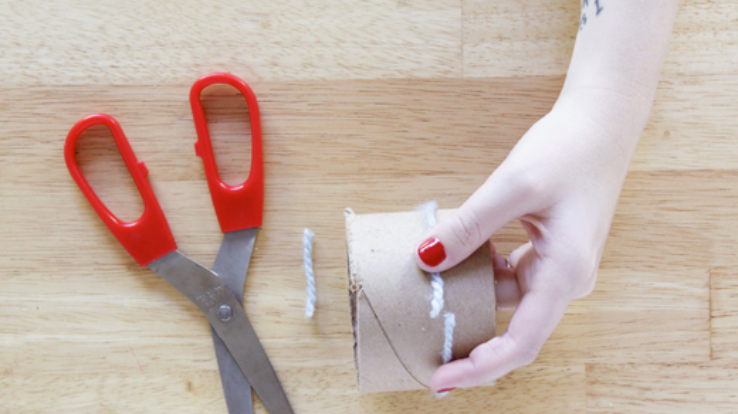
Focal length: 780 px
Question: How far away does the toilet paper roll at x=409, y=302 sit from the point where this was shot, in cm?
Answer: about 32.5 centimeters

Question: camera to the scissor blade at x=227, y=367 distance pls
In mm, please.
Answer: about 377 millimeters

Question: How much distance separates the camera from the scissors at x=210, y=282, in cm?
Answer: about 37.1 centimeters

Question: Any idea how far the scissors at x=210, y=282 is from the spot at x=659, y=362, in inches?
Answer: about 8.8 inches

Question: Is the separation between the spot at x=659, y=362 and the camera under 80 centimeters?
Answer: yep

